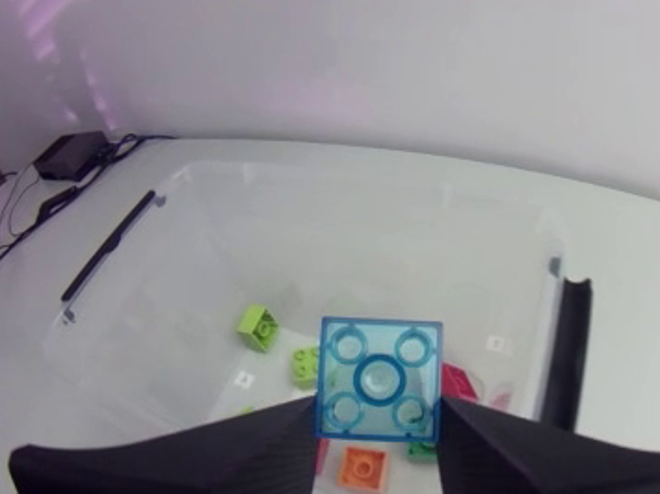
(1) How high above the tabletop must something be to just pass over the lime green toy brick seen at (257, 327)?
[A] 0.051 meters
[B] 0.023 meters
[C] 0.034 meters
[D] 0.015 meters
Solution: [C] 0.034 meters
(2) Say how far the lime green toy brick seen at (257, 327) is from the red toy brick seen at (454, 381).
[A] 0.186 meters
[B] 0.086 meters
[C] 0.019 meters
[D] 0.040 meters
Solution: [A] 0.186 meters
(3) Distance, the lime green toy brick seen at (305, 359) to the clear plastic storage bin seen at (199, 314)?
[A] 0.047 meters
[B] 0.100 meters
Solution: [B] 0.100 meters
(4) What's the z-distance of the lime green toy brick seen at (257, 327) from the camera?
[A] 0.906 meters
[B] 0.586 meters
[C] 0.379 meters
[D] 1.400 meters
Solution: [C] 0.379 meters
